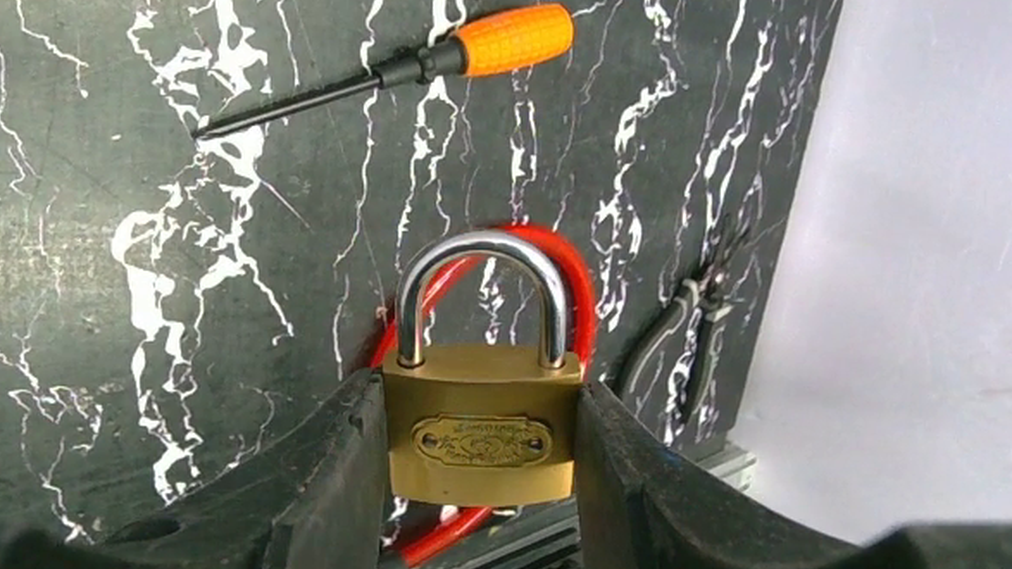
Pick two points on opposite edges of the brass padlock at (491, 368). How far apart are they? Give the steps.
True size ≈ 3.7 cm
Edges: (383, 368), (580, 368)
Size in the image = 580 - 383 = 197 px
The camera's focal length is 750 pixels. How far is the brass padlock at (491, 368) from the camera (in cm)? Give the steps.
Depth = focal length × true size / size in the image = 750 × 3.7 / 197 = 14.1 cm
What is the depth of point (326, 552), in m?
0.083
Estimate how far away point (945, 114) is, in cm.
56.8
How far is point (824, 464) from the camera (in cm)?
66.8
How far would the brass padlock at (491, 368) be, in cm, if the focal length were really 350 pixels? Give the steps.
Depth = focal length × true size / size in the image = 350 × 3.7 / 197 = 6.6 cm
